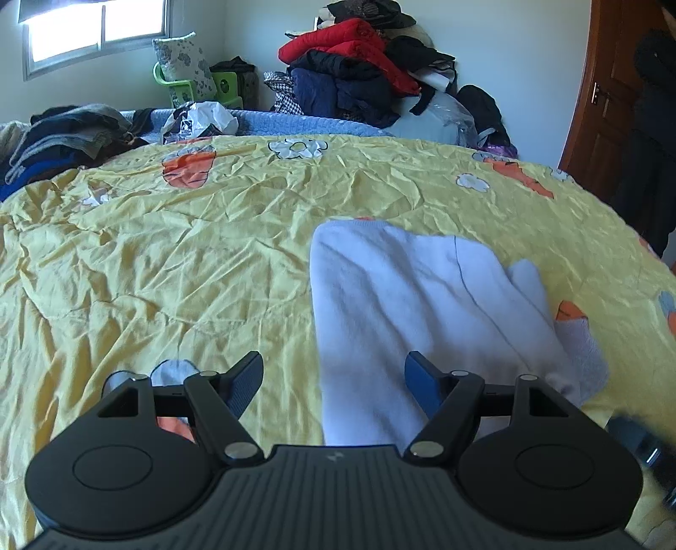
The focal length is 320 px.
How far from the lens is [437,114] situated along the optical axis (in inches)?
52.65

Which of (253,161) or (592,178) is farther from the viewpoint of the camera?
(592,178)

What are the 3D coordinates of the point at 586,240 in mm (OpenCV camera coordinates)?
(372, -60, 355)

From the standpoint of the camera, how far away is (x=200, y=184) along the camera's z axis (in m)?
0.379

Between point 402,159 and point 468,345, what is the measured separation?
15.08 inches

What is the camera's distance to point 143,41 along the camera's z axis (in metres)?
1.367

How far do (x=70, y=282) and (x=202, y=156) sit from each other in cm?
31.0

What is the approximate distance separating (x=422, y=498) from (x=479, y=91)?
6.664ft

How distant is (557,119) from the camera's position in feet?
4.540

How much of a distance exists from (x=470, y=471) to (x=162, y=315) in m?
0.226

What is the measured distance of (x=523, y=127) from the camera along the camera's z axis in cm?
152.1

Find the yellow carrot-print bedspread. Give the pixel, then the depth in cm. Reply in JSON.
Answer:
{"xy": [169, 262], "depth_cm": 25.7}

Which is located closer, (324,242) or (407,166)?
(324,242)

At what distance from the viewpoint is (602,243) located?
355 mm

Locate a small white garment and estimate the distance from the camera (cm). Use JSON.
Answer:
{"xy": [414, 305], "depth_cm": 21.1}

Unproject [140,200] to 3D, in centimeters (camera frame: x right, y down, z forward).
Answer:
(-23.8, -9.9, 32.8)

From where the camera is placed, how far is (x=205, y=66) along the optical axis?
1.620m

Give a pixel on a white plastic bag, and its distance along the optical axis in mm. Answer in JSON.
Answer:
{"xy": [203, 119], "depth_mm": 600}

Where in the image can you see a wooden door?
(600, 93)

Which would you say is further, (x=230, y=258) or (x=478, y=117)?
(x=478, y=117)

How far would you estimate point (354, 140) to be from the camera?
54.9cm
